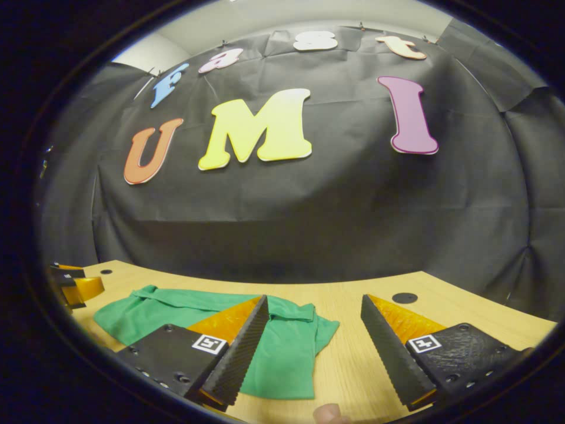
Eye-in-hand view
The range from the camera to the point at (471, 199) is 32.3 cm.
The camera sees the point at (392, 139) at a depth of 39.7 cm.
A straight line from the point at (338, 115) to the point at (293, 168) would be 21.9 cm long.
When the point at (338, 115) and the point at (432, 178) are compared by camera distance, the farther is the point at (338, 115).
The point at (269, 222) appears at a camera distance of 45.8 cm.
From the lens, the point at (394, 251) is about 40.0 cm away.
Measured in 3D, the distance from the point at (432, 178) to the point at (471, 199) is 15.1 cm.
